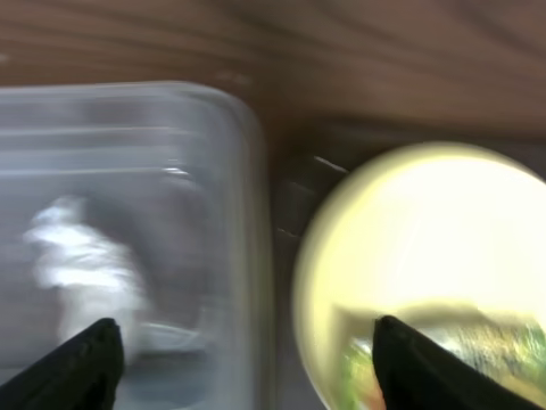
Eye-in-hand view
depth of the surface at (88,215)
21.4 cm

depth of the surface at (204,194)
22.5 cm

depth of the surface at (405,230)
23.5 cm

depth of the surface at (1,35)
22.3 cm

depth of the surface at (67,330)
20.4 cm

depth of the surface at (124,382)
20.7 cm

